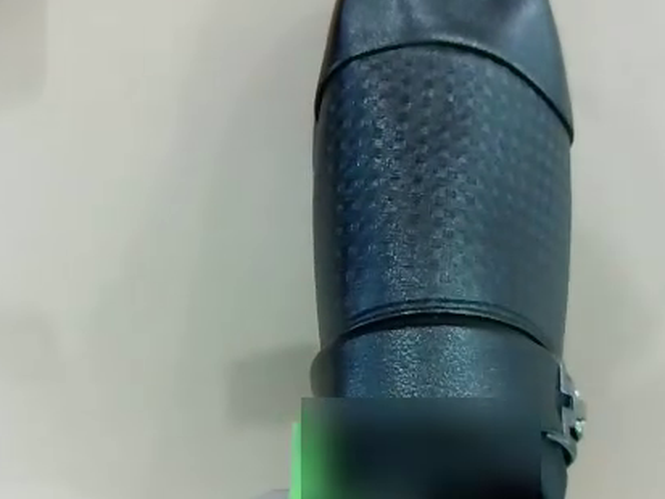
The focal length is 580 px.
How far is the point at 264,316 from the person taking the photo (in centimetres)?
22.4

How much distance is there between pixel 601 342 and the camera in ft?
0.721

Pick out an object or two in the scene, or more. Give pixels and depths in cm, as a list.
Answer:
- shoe (445, 168): 14.4 cm

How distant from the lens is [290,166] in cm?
21.7

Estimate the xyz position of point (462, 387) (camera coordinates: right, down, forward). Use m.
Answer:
(0.027, 0.028, 0.116)

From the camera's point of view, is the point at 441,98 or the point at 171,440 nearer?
the point at 441,98

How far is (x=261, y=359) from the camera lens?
226 mm

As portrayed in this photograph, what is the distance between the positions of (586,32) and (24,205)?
23.8 centimetres

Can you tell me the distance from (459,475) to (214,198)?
150 millimetres

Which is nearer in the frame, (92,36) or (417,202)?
(417,202)

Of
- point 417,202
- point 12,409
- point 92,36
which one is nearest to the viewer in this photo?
point 417,202

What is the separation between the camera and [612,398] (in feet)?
0.730

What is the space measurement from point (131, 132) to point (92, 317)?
7.7 cm

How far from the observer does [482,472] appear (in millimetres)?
102

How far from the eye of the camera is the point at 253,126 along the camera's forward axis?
0.215 meters

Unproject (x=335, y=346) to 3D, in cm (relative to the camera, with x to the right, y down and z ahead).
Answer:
(0.1, 2.2, 13.0)

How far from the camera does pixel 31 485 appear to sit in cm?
23.9
